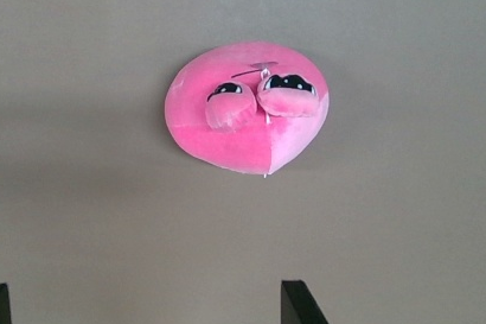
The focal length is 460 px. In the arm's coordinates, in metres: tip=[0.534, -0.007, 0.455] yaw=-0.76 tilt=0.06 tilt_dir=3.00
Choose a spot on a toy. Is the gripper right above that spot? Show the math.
Toy: pixel (247, 106)
Spot straight below the gripper: (179, 127)
Error right in the image ≈ 0.065 m
Error up in the image ≈ 0.034 m
Image right, in the arm's axes = (cos(yaw), sin(yaw)) = (cos(-0.76), sin(-0.76)) = (0.725, -0.689)
Image up, in the arm's axes = (-sin(yaw), cos(yaw)) = (0.689, 0.725)
Move = error right * image right + error up * image up = 0.065 * (0.725, -0.689) + 0.034 * (0.689, 0.725) = (0.071, -0.020) m
Goal = tip + move = (0.534, -0.007) + (0.071, -0.020) = (0.605, -0.027) m
Length of the move = sqrt(0.071^2 + (-0.020)^2) = 0.074 m
Lined up (within 0.02 m)? 0.074 >= 0.02, so no
